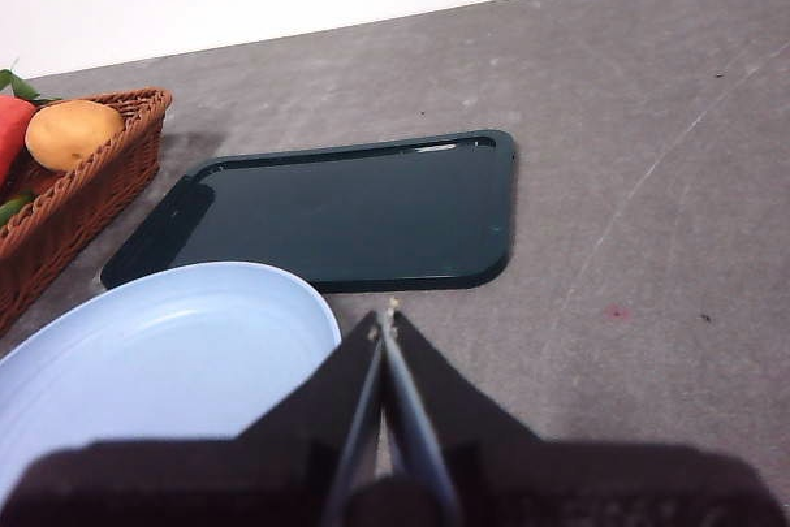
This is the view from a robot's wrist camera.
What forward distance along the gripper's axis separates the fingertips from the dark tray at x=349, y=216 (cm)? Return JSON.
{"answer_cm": 24.9}
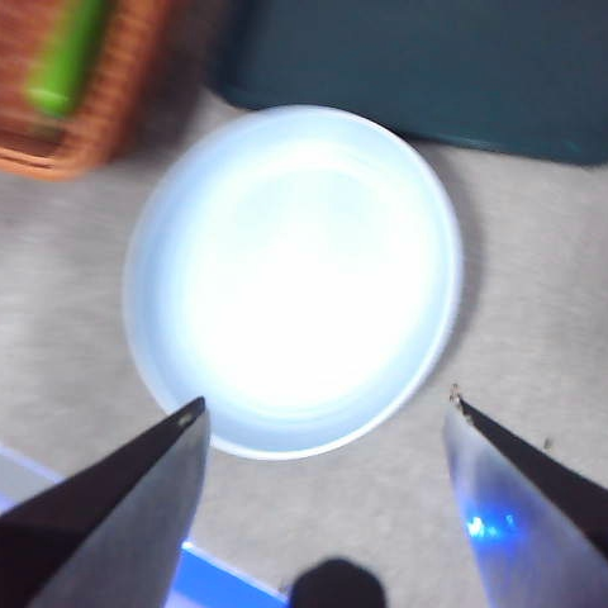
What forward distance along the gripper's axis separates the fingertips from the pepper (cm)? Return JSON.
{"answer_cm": 29.8}
